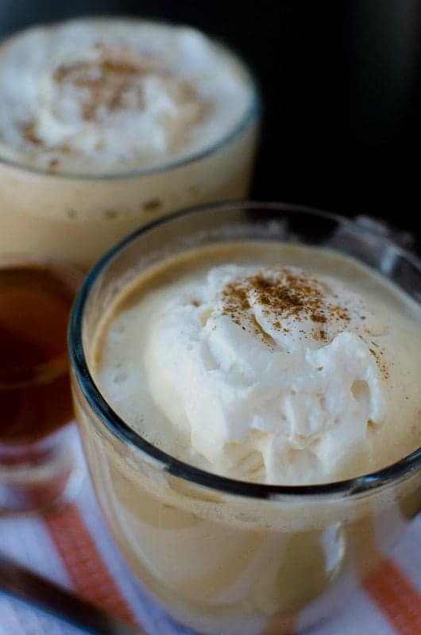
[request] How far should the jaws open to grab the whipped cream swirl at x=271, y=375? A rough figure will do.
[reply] Approximately 0.05 m.
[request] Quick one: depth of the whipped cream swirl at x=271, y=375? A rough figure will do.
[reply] Approximately 0.27 m.
